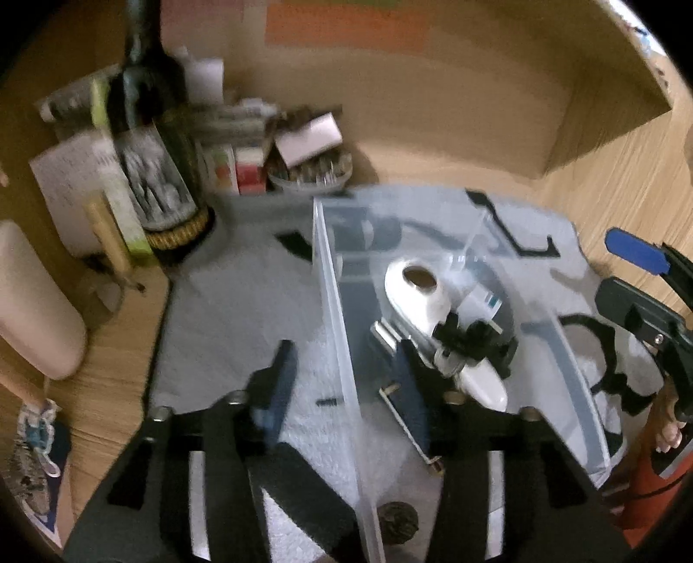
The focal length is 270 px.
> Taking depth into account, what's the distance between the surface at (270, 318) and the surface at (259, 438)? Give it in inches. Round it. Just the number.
6
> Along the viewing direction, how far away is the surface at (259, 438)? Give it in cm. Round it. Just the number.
6
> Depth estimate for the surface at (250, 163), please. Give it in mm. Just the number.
243
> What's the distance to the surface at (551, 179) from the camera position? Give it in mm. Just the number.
383
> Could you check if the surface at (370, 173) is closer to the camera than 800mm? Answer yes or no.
Yes
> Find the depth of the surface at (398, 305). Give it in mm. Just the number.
206
